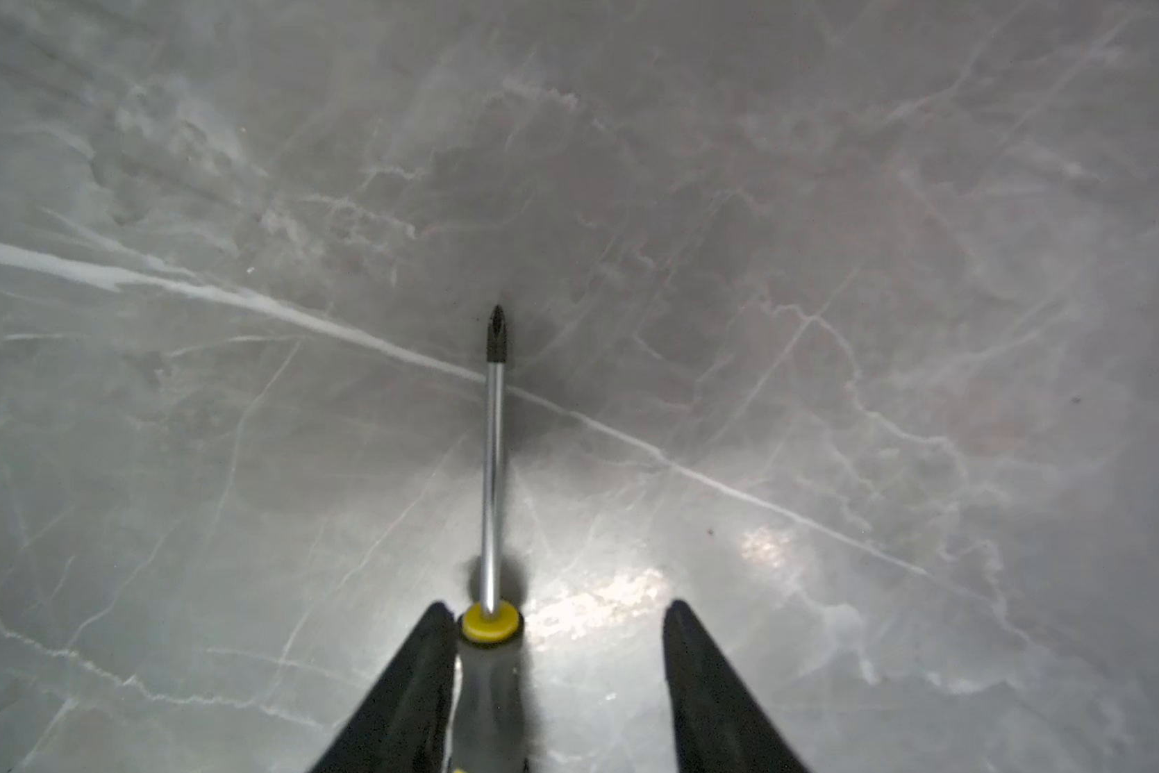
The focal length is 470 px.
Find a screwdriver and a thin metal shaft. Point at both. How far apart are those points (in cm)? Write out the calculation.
Screwdriver: at (490, 712), depth ≈ 11.6 cm
Thin metal shaft: at (490, 573), depth ≈ 12.1 cm
Gap across the image ≈ 3.0 cm
Depth gap = 12.1 - 11.6 = 0.5 cm
Straight-line distance = sqrt(gap across the image^2 + depth gap^2) = sqrt(3.0^2 + 0.5^2) = 3.0 cm
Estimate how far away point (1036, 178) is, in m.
0.110
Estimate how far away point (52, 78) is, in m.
0.112
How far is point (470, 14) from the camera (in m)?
0.108
